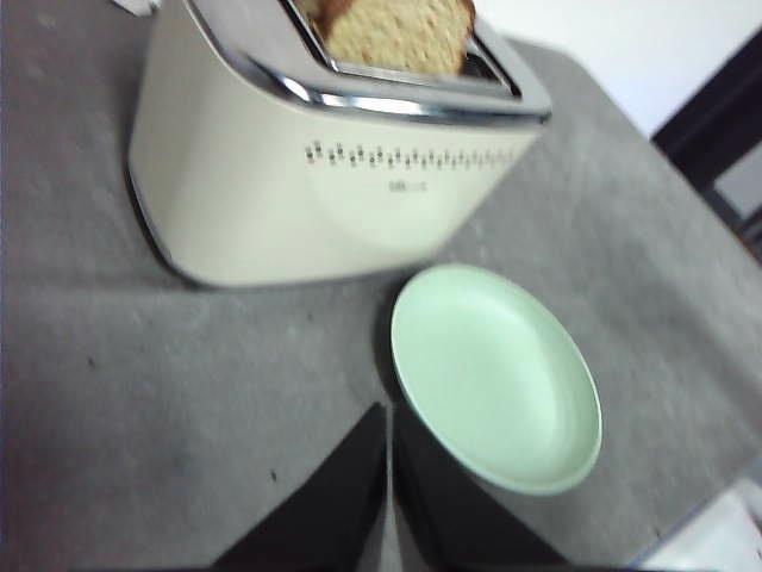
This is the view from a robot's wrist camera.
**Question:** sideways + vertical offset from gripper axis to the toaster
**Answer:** left: 1.5 inches, then up: 0.8 inches

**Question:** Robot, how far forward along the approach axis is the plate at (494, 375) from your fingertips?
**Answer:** 11.9 inches

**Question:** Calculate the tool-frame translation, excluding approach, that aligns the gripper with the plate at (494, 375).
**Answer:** right: 3.5 inches, then down: 6.4 inches

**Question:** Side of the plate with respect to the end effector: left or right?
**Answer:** right

